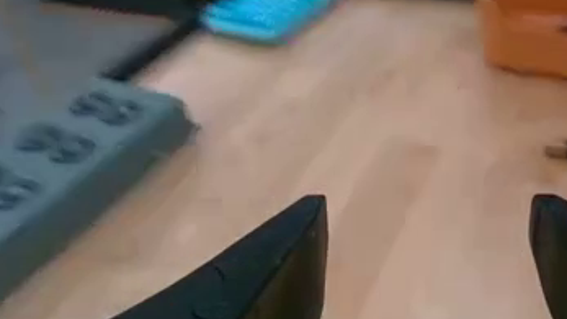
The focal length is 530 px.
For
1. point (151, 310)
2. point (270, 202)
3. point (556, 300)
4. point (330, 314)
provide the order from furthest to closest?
1. point (270, 202)
2. point (330, 314)
3. point (556, 300)
4. point (151, 310)

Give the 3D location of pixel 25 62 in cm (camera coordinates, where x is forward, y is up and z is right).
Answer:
(300.8, 50.7, -131.4)

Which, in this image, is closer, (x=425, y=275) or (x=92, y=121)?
(x=425, y=275)

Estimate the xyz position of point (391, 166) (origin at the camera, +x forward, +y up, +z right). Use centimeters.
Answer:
(41.8, -0.5, 8.7)

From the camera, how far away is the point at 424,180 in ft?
1.31

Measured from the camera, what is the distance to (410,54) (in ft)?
1.82

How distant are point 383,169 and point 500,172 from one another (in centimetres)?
9.2

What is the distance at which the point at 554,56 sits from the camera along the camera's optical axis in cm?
44.4

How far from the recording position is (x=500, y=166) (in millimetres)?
392

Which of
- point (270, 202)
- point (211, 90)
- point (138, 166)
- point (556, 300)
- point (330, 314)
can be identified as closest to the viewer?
point (556, 300)

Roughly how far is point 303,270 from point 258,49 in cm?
54.6

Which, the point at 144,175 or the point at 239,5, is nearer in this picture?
the point at 144,175

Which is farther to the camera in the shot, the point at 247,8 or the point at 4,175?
the point at 247,8

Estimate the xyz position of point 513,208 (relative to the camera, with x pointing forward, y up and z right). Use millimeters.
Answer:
(356, -36, 163)

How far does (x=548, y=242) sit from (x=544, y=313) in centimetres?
23.6

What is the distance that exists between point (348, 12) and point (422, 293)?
43.9 cm

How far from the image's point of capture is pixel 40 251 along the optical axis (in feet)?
1.32

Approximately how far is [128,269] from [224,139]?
14.6cm

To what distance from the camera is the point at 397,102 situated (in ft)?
1.60

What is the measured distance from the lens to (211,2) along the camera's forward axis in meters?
0.71

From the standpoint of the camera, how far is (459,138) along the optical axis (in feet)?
1.41

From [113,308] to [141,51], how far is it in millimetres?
342

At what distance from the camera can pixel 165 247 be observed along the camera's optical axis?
1.307 ft
